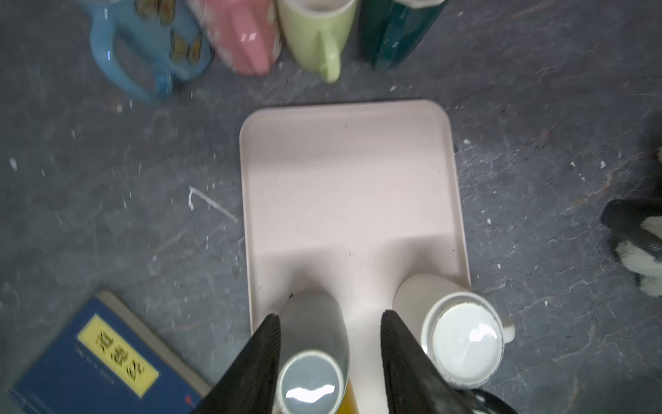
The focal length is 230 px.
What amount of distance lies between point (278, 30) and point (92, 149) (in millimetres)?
259

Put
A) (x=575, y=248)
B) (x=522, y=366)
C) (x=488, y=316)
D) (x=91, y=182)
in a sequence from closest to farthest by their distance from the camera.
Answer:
(x=488, y=316) → (x=91, y=182) → (x=522, y=366) → (x=575, y=248)

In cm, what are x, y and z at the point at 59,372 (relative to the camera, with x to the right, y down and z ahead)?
(-28.5, 17.2, 24.4)

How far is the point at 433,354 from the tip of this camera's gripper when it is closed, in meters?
0.17

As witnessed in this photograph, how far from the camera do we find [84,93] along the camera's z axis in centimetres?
28.3

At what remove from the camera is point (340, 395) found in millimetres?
180

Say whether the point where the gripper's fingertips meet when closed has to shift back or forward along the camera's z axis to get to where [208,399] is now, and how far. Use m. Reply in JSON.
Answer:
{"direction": "back", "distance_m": 0.036}

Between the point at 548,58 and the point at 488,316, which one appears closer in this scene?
the point at 488,316

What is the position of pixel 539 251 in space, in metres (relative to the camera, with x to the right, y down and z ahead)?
(0.284, 0.069, 0.316)

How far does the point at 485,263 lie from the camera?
0.31m

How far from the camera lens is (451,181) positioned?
0.31 metres

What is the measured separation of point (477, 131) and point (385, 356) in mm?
332

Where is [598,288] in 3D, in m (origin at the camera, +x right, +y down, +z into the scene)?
(0.368, 0.118, 0.318)

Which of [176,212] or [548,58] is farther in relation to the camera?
[548,58]

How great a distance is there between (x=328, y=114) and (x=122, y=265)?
11.77 inches

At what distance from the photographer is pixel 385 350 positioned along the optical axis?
0.08m

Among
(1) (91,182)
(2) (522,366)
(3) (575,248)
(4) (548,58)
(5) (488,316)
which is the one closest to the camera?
(5) (488,316)

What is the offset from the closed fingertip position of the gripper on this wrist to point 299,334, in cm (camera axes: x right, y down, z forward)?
(-2.6, 5.7, 9.9)

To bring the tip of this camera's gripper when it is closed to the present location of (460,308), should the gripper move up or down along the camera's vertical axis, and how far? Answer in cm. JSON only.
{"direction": "down", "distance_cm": 4.6}

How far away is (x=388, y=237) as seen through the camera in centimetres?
29.7

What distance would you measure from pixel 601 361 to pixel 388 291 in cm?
30.4

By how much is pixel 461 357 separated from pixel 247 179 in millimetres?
283

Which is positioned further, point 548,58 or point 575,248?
point 548,58

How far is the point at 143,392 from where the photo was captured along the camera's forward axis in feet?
0.81

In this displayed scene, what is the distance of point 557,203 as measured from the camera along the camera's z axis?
324 mm

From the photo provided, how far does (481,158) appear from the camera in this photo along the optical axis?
320 millimetres

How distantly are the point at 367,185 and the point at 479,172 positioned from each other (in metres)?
0.16
